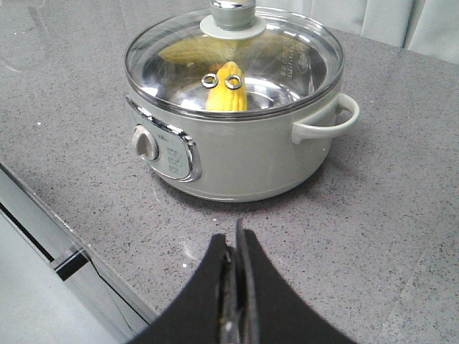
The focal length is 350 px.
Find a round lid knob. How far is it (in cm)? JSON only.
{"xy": [233, 14], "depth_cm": 34.4}
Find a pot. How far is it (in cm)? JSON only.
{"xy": [234, 153], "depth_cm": 33.5}
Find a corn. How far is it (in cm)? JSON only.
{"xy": [224, 98], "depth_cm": 34.1}
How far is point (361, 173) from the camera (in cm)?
44.5
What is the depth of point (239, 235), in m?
0.11
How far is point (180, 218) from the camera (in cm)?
40.2
